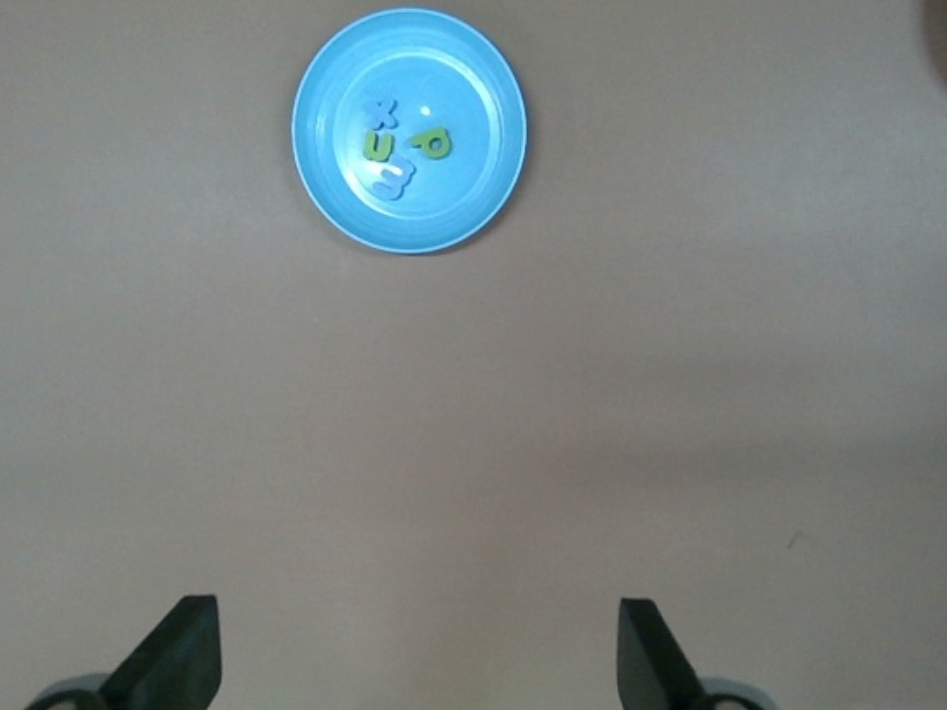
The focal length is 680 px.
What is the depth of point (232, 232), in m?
0.611
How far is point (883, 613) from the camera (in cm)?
65.7
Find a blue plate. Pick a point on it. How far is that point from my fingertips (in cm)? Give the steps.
Where the fingertips would meet: at (418, 636), depth ≈ 16.4 cm
Blue plate: at (410, 128), depth ≈ 58.7 cm
Ahead = object depth − fingertip depth = 58.7 − 16.4 = 42.3 cm
Right of the fingertips ≈ -3.3 cm
Down from the fingertips ≈ -28.2 cm
Distance = √(ahead² + right² + down²) = √(42.3² + (-3.3)² + (-28.2)²) = 50.9 cm
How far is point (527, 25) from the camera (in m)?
0.574
